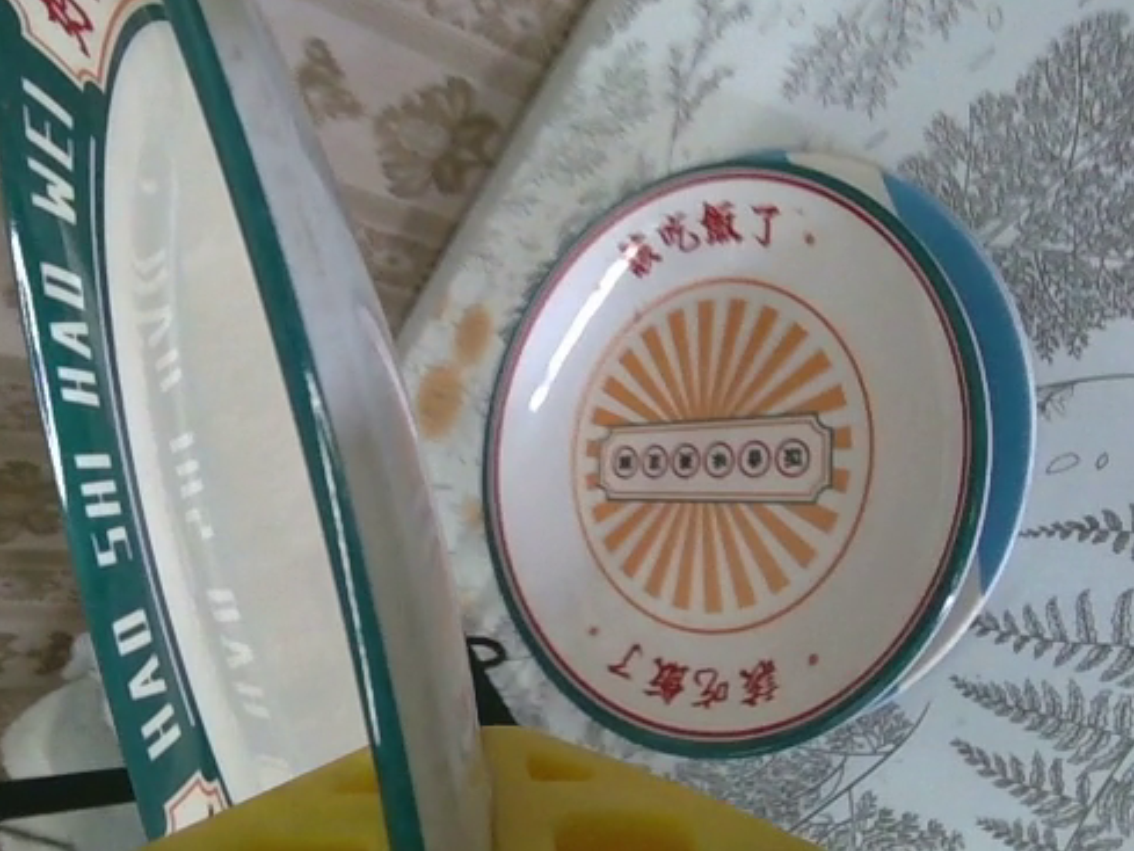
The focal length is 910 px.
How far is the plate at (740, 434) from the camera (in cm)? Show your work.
Actual size ≈ 18.9 cm
Edge pixels: (737, 168), (737, 752)
Apparent size = 752 − 168 = 584 px
Depth = focal length × actual size / apparent size = 910 × 18.9 / 584 = 29.5 cm
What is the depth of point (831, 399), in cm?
28.4
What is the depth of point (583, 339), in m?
0.368
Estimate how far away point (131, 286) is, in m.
0.186
